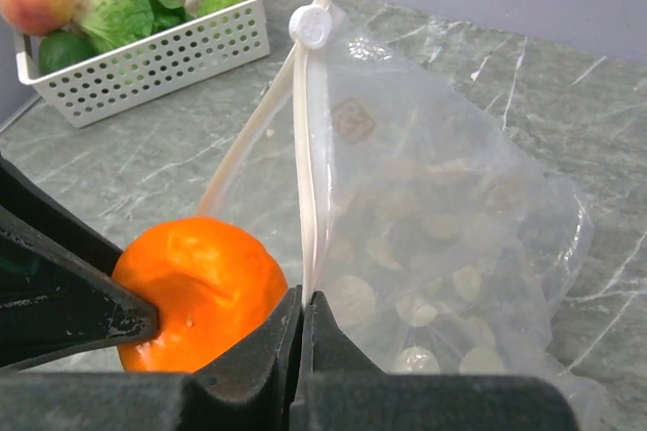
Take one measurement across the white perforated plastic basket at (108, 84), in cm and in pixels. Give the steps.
True size: about 28.4 cm
Edges: (25, 84), (270, 47)
Size in the image = sqrt((270 - 25)^2 + (84 - 47)^2) = 248 px
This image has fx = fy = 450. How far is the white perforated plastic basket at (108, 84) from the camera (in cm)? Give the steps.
Distance = focal length * true size / size in the image = 450 * 28.4 / 248 = 51.5 cm
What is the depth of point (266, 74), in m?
0.567
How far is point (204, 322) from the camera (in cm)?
17.2
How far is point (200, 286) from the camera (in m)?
0.169
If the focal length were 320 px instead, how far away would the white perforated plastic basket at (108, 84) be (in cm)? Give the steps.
Distance = focal length * true size / size in the image = 320 * 28.4 / 248 = 36.6 cm
